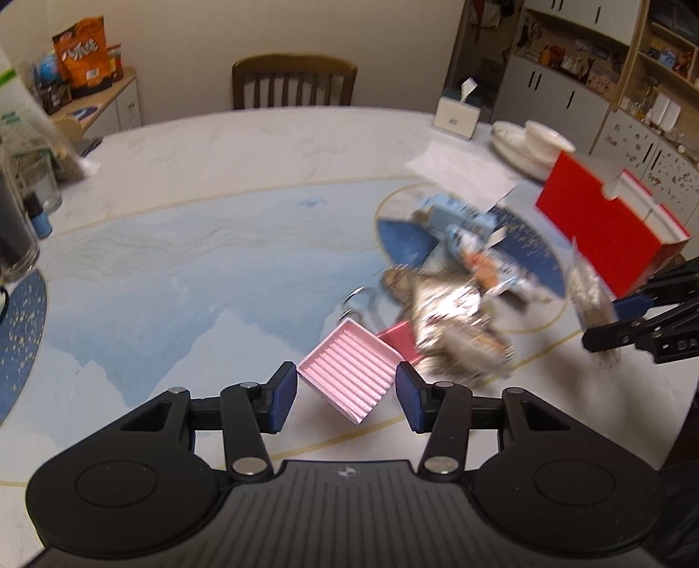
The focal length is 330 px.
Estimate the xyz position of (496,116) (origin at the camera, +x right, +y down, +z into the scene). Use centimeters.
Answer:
(128.1, -149.9, 229.7)

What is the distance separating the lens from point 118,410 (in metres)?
0.181

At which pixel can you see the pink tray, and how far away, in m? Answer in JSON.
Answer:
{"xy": [352, 371], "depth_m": 0.161}

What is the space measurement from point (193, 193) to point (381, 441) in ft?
1.108

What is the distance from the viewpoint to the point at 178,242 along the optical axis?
11.70 inches

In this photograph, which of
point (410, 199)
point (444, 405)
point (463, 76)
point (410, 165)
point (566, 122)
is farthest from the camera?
point (463, 76)

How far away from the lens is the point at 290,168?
1.352 ft

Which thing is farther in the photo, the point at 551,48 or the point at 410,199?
the point at 551,48

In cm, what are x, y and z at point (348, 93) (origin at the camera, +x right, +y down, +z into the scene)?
(0.8, -73.7, 106.5)

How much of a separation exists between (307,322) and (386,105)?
52.90 inches

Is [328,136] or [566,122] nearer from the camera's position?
[328,136]

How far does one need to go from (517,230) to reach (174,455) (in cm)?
44.8

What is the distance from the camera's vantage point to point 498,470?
0.055 metres

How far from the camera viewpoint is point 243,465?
60 mm

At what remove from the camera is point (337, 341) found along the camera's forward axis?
17.2cm

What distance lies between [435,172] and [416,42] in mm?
1073

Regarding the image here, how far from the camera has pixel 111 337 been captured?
0.709 ft

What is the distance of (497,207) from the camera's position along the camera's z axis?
1.395 feet
